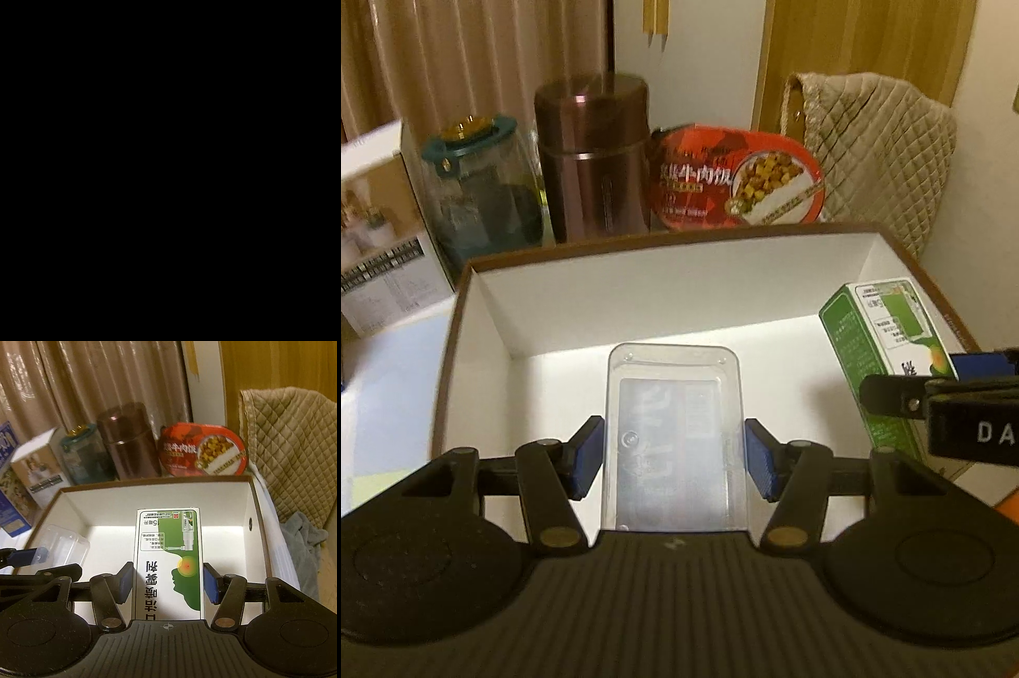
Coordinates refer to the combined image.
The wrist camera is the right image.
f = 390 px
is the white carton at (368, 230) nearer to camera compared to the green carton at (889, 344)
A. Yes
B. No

B. No

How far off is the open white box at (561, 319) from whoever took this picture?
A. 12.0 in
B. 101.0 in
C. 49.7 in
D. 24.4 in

A. 12.0 in

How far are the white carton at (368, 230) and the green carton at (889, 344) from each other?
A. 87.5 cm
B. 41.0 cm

B. 41.0 cm

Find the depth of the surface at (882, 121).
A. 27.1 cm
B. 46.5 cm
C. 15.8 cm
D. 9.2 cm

B. 46.5 cm

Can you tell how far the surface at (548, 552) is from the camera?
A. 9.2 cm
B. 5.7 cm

B. 5.7 cm

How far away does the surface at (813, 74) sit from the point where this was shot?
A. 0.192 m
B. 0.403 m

B. 0.403 m

